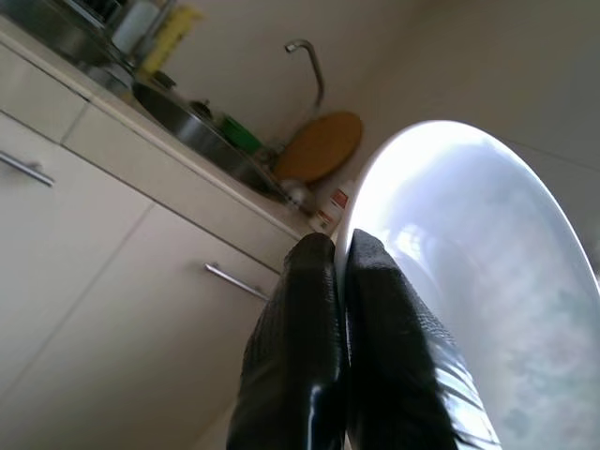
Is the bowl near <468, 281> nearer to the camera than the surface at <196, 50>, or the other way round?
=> The nearer one is the bowl near <468, 281>.
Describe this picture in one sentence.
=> A black gripper holds a shiny white dish in a kitchen, with pale cabinets, a metal sink and a tap behind it.
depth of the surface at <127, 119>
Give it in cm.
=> 49.4 centimetres.
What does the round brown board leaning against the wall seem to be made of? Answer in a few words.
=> Wood
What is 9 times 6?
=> 9 times 6 is 54.
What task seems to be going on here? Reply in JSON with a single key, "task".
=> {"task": "holding or moving a dish in a kitchen"}
